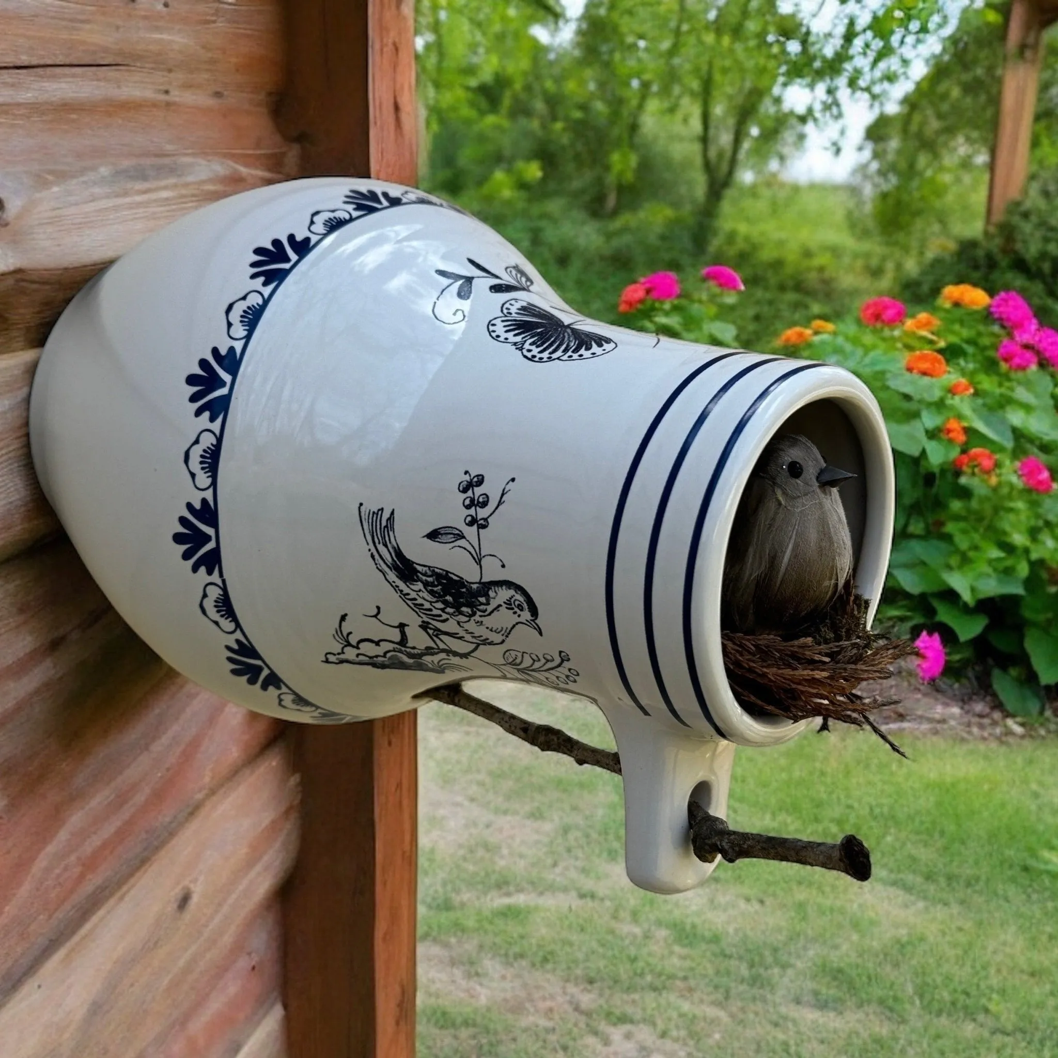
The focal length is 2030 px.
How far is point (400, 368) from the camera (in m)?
0.438
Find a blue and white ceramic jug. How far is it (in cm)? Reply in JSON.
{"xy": [424, 476], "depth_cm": 43.1}
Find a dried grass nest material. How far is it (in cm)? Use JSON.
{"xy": [816, 668], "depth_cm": 43.7}
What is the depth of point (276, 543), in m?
0.438
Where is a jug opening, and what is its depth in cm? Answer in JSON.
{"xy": [860, 506], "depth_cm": 47.3}
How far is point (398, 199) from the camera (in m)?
0.474
